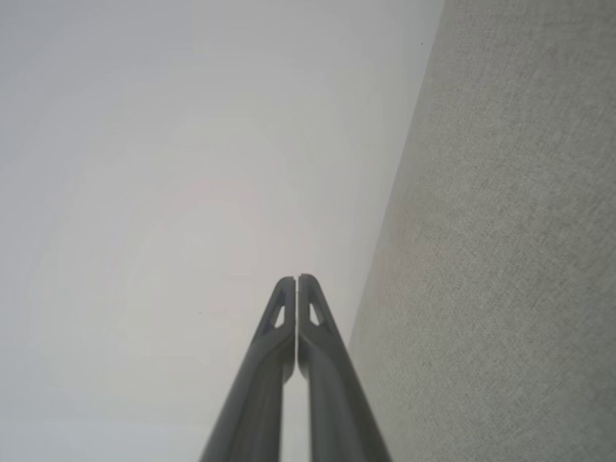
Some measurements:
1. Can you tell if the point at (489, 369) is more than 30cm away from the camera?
Nope.
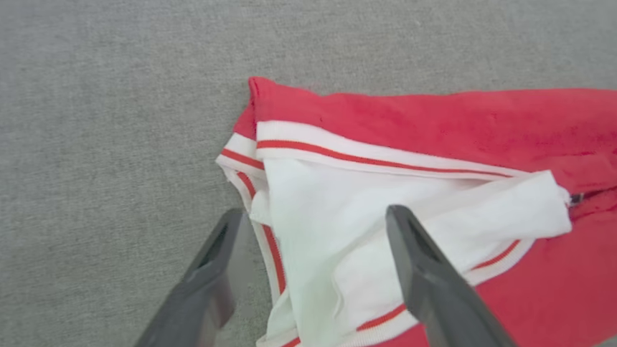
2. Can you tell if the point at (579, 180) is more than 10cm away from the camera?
Yep.
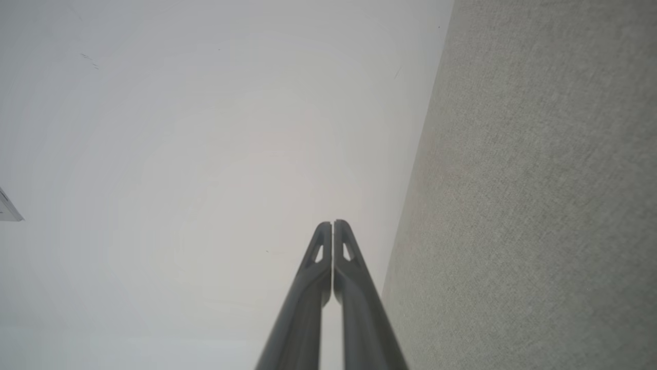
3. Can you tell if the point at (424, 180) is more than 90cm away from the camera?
Nope.
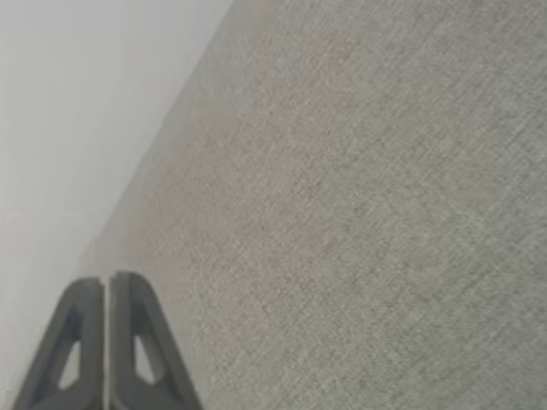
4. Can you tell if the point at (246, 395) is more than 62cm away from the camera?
Nope.
